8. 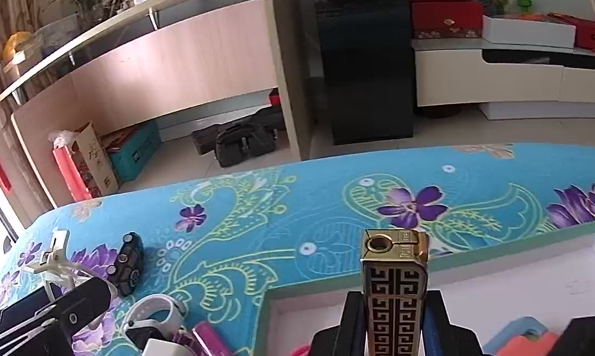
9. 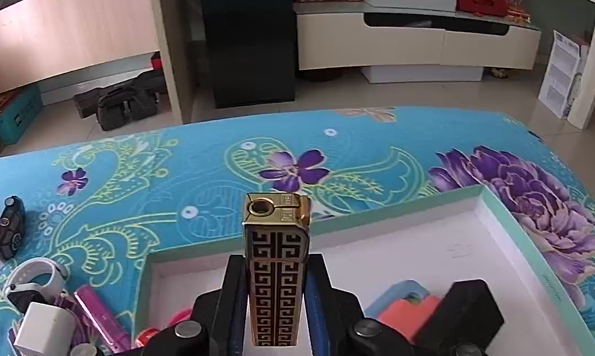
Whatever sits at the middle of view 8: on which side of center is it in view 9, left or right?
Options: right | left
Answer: left
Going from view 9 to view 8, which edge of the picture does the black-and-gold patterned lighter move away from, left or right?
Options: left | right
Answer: left
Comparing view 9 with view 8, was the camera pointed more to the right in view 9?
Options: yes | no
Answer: yes
